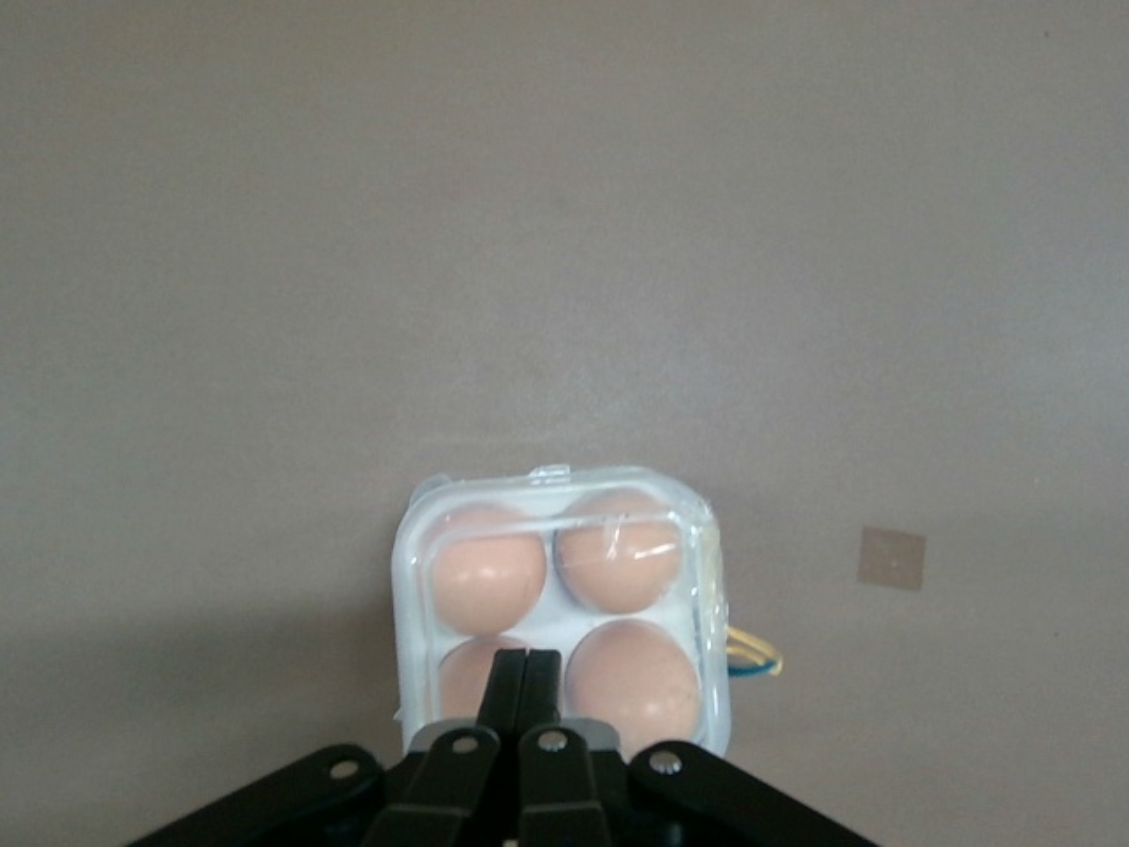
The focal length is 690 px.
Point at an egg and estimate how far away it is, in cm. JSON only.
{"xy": [628, 678], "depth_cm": 20.9}
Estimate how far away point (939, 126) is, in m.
0.305
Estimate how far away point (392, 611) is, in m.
0.247
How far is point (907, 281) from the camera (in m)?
0.295
